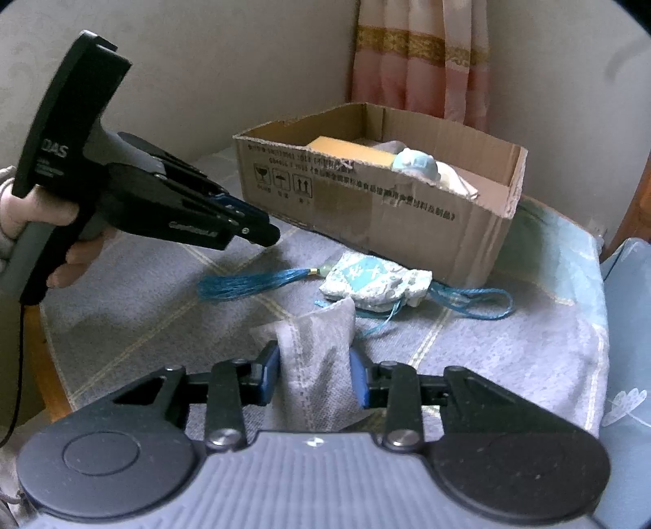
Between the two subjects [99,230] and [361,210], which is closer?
[99,230]

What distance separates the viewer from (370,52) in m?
0.611

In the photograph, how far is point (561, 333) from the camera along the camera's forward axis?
0.187 m

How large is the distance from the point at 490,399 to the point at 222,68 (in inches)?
21.80

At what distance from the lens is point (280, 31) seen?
0.447 m

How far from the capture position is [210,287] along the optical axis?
23.6 centimetres

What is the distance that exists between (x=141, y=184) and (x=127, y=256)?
17.6 cm

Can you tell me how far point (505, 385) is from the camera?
165 millimetres

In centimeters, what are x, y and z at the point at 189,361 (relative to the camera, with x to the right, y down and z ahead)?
(-8.5, 5.6, 18.9)

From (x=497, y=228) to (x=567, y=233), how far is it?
0.839ft

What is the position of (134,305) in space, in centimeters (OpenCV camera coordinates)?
(-15.2, 2.3, 22.3)

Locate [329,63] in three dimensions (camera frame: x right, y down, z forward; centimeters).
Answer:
(3.6, -52.4, 60.1)

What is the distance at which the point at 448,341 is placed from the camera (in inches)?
7.78

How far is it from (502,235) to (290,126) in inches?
10.57

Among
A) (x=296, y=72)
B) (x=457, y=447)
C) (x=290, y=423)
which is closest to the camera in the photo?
(x=457, y=447)

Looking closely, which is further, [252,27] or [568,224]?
[252,27]

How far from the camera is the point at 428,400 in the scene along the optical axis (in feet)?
0.280

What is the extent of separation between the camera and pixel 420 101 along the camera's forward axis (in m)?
0.631

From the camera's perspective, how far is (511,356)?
180 millimetres

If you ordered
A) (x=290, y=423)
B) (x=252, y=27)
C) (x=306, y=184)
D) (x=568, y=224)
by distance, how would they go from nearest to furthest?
(x=290, y=423) → (x=306, y=184) → (x=568, y=224) → (x=252, y=27)

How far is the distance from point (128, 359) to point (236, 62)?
0.497 meters

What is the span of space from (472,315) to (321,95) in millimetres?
648

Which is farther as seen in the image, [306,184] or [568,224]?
[568,224]
